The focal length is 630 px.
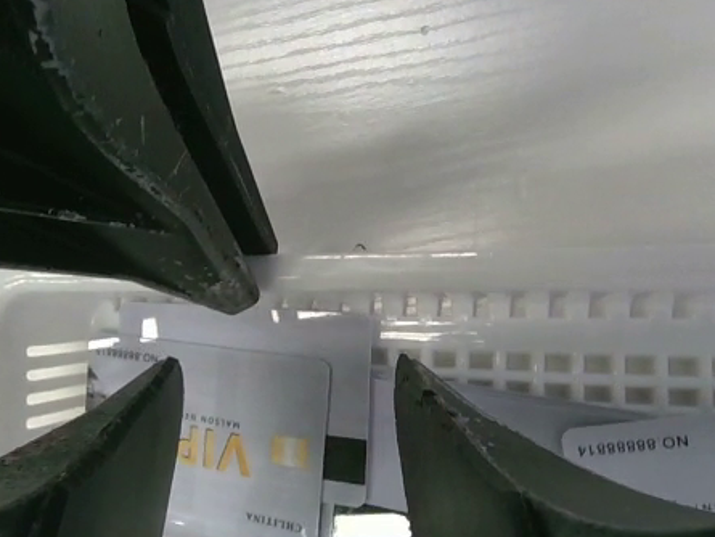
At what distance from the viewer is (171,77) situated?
0.102 metres

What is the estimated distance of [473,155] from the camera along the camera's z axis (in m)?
0.178

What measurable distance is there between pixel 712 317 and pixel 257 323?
0.119m

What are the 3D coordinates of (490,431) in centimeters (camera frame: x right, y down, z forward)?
(2.1, 2.6, 10.2)

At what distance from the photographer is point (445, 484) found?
10.1 centimetres

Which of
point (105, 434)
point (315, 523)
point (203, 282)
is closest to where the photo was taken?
point (105, 434)

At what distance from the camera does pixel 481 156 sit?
0.177 m

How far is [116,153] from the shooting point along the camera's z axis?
0.279ft

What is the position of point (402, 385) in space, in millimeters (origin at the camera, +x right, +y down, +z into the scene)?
(10, 26, 139)

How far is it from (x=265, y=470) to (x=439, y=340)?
6.7 cm

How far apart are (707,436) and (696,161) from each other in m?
0.067

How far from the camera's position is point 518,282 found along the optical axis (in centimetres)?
17.0

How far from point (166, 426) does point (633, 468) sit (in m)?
0.114

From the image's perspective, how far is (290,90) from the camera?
19.3 cm

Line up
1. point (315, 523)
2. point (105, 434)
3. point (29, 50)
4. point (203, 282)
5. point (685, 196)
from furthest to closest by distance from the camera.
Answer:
point (315, 523) → point (685, 196) → point (203, 282) → point (105, 434) → point (29, 50)

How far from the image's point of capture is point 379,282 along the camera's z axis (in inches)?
7.06

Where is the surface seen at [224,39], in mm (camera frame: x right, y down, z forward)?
(-43, -73, 200)

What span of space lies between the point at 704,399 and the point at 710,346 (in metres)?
0.013

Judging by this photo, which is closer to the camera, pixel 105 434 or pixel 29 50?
pixel 29 50

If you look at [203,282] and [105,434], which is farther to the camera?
[203,282]

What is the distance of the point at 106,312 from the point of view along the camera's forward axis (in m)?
0.204

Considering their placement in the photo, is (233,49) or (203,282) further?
(233,49)

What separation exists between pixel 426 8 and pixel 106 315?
13.8 centimetres
